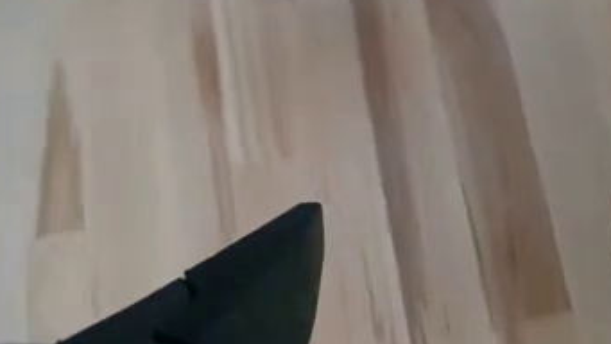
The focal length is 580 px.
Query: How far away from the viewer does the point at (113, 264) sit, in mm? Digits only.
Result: 374
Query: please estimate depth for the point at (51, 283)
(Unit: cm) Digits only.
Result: 38.3
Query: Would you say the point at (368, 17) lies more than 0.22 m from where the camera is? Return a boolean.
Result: true
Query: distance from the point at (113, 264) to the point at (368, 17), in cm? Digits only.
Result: 21.0
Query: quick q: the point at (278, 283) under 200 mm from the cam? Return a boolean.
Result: true
